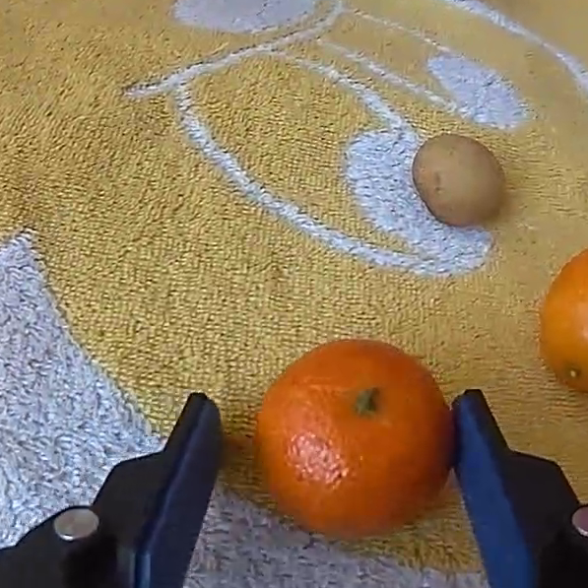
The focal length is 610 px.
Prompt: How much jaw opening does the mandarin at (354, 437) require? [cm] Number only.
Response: 3.8

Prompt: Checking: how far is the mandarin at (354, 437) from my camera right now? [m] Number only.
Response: 0.104

